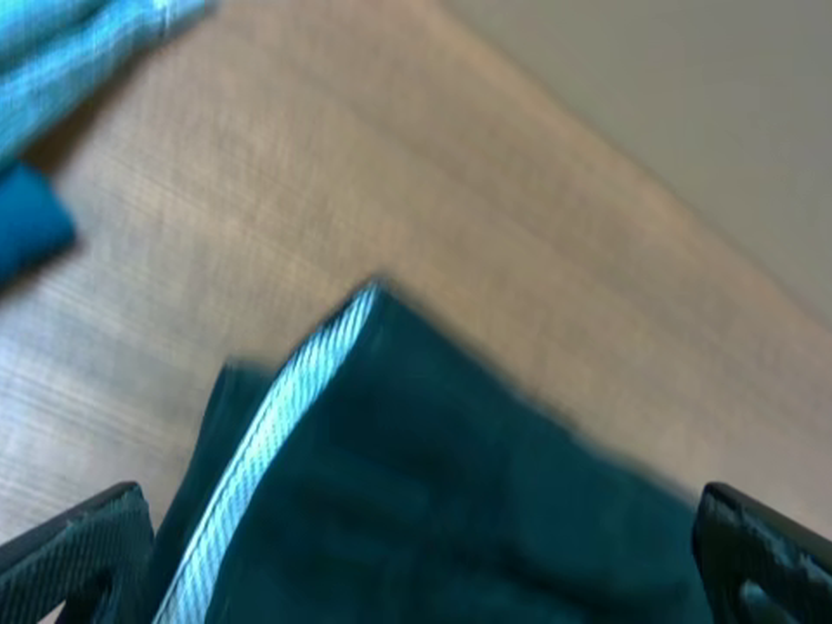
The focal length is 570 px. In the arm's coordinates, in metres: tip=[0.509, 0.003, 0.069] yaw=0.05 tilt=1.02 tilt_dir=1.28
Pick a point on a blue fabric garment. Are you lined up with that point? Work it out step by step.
Blue fabric garment: at (7, 227)
Spot straight below the gripper: (283, 548)
Offset right in the image ≈ -0.086 m
Offset up in the image ≈ 0.069 m
Image right, in the arm's axes = (cos(yaw), sin(yaw)) = (cos(0.05), sin(0.05)) = (0.999, 0.050)
Image up, in the arm's axes = (-sin(yaw), cos(yaw)) = (-0.050, 0.999)
Move = offset right × image right + offset up × image up = -0.086 × (0.999, 0.050) + 0.069 × (-0.050, 0.999) = (-0.089, 0.065) m
New position = tip + move = (0.509, 0.003) + (-0.089, 0.065) = (0.420, 0.068) m
Distance to move = √((-0.089)² + 0.065²) = 0.110 m
Lined up (within 0.02 m)? 0.110 ≥ 0.02, so no
